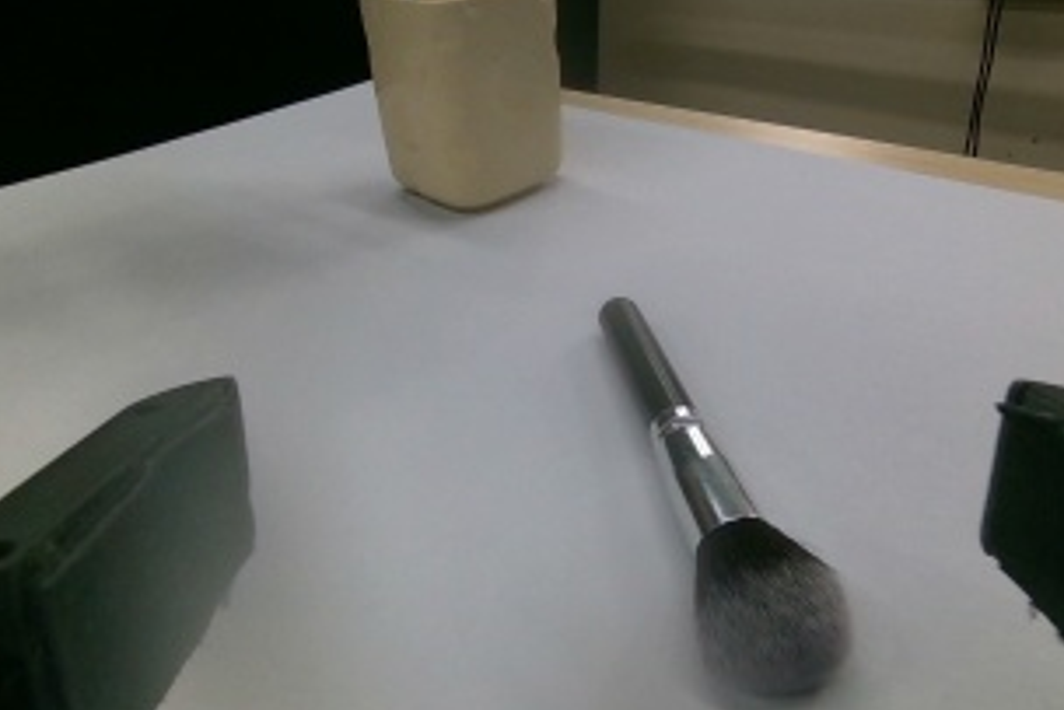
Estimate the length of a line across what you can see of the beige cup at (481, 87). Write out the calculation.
True size: about 9.5 cm
Opposite edges: (381, 104), (557, 75)
Size in the image = sqrt((557 - 381)^2 + (104 - 75)^2) = 178 px
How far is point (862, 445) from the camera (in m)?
0.237
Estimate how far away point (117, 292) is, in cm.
36.5
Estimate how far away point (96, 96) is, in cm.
76.6
